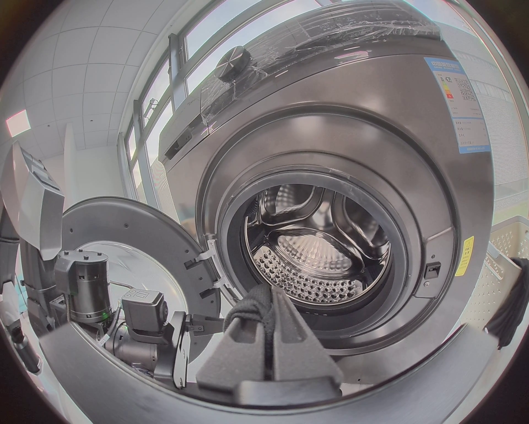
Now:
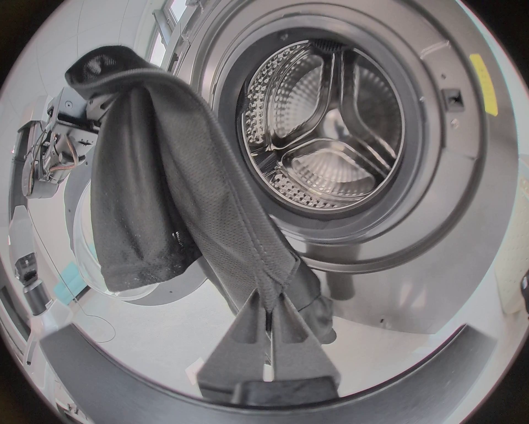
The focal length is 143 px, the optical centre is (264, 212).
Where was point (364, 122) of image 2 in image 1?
[350, 220]
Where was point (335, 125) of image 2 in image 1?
[324, 216]
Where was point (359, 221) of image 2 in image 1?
[346, 328]
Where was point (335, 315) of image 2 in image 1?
hidden
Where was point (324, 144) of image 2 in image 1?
[312, 232]
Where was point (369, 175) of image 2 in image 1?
[349, 258]
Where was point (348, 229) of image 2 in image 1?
[337, 331]
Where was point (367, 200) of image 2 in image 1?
[351, 304]
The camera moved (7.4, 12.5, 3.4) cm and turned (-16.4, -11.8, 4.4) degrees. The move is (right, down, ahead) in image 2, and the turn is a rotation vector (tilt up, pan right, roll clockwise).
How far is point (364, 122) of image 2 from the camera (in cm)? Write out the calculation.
In image 1: (350, 220)
Lens distortion: too large to triangulate
Depth: about 30.0 cm
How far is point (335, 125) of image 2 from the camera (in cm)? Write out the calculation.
In image 1: (324, 216)
Lens distortion: too large to triangulate
Depth: about 35.2 cm
